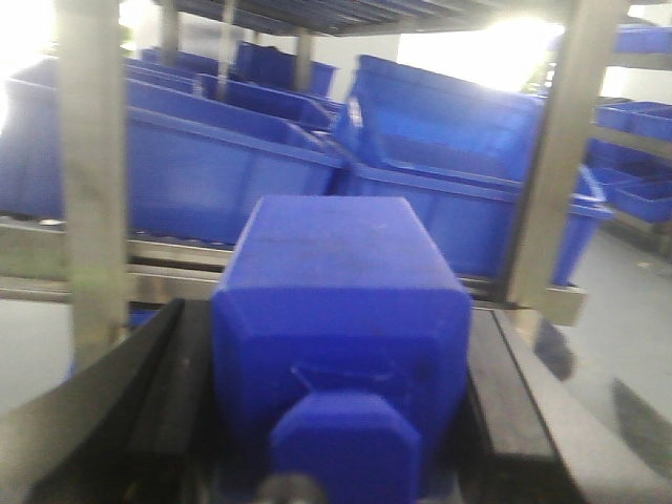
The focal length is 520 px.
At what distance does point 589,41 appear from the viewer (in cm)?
68.6

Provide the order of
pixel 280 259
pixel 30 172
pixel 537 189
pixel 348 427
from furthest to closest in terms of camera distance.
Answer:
pixel 537 189 > pixel 30 172 > pixel 280 259 > pixel 348 427

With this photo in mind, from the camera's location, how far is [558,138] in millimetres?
723

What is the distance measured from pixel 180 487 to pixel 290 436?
17mm

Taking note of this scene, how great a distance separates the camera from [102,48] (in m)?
0.52

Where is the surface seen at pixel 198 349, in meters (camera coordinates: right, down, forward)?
(-0.023, 0.022, 0.096)

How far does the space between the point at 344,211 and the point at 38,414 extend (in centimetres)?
7.4

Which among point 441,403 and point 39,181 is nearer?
point 441,403

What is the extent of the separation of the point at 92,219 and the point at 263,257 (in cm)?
56.8

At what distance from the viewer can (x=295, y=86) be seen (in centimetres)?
194.4

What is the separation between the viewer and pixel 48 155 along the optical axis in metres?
0.66

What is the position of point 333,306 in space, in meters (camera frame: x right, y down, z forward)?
(0.002, 0.012, 0.080)

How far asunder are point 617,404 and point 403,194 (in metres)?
0.37

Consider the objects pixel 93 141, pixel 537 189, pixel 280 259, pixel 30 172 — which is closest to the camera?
pixel 280 259

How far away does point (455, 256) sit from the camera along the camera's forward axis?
0.83m

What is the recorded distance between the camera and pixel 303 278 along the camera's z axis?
3.35 inches

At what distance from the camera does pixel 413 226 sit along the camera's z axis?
0.11 m

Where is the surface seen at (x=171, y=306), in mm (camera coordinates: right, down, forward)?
(-32, 16, 111)

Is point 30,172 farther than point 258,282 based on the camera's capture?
Yes

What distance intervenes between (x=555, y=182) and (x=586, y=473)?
2.449 feet

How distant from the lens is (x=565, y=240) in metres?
0.86

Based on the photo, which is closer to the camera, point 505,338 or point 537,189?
point 505,338

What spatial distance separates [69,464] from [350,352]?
3.9 centimetres
